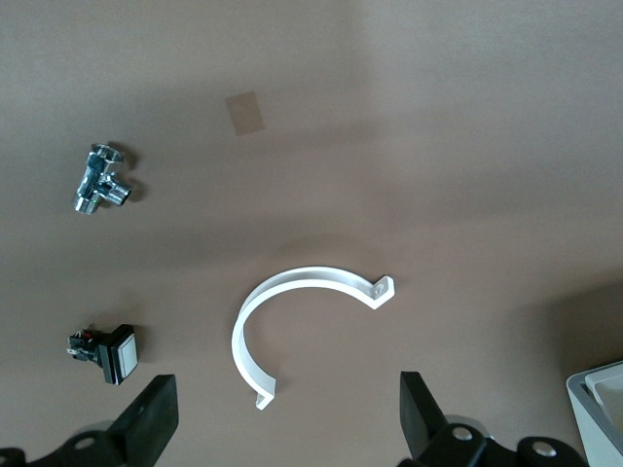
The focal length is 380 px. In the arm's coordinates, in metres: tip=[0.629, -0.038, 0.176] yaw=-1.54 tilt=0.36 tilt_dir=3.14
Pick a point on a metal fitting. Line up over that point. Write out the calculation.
Metal fitting: pixel (98, 180)
Going straight down, the gripper lands at: (304, 216)
Offset right in the image ≈ -0.164 m
Offset up in the image ≈ 0.041 m
Image right, in the arm's axes = (cos(yaw), sin(yaw)) = (cos(-1.54), sin(-1.54)) = (0.031, -1.000)
Image up, in the arm's axes = (-sin(yaw), cos(yaw)) = (1.000, 0.031)
Move = offset right × image right + offset up × image up = -0.164 × (0.031, -1.000) + 0.041 × (1.000, 0.031) = (0.036, 0.165) m
Goal = tip + move = (0.629, -0.038) + (0.036, 0.165) = (0.665, 0.127) m
Length of the move = √(0.036² + 0.165²) = 0.169 m
Lined up already (within 0.02 m)? 0.169 ≥ 0.02, so no
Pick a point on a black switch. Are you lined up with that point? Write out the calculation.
Black switch: pixel (110, 352)
Going straight down, the gripper lands at: (304, 216)
Offset right in the image ≈ -0.188 m
Offset up in the image ≈ -0.123 m
Image right, in the arm's axes = (cos(yaw), sin(yaw)) = (cos(-1.54), sin(-1.54)) = (0.031, -1.000)
Image up, in the arm's axes = (-sin(yaw), cos(yaw)) = (1.000, 0.031)
Move = offset right × image right + offset up × image up = -0.188 × (0.031, -1.000) + (-0.123) × (1.000, 0.031) = (-0.129, 0.184) m
Goal = tip + move = (0.629, -0.038) + (-0.129, 0.184) = (0.500, 0.146) m
Length of the move = √((-0.129)² + 0.184²) = 0.225 m
Lined up (within 0.02 m)? 0.225 ≥ 0.02, so no
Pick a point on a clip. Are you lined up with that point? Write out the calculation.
Clip: pixel (239, 336)
Going straight down, the gripper lands at: (304, 216)
Offset right in the image ≈ -0.067 m
Offset up in the image ≈ -0.120 m
Image right, in the arm's axes = (cos(yaw), sin(yaw)) = (cos(-1.54), sin(-1.54)) = (0.031, -1.000)
Image up, in the arm's axes = (-sin(yaw), cos(yaw)) = (1.000, 0.031)
Move = offset right × image right + offset up × image up = -0.067 × (0.031, -1.000) + (-0.120) × (1.000, 0.031) = (-0.122, 0.063) m
Goal = tip + move = (0.629, -0.038) + (-0.122, 0.063) = (0.507, 0.025) m
Length of the move = √((-0.122)² + 0.063²) = 0.137 m
Lined up (within 0.02 m)? 0.137 ≥ 0.02, so no
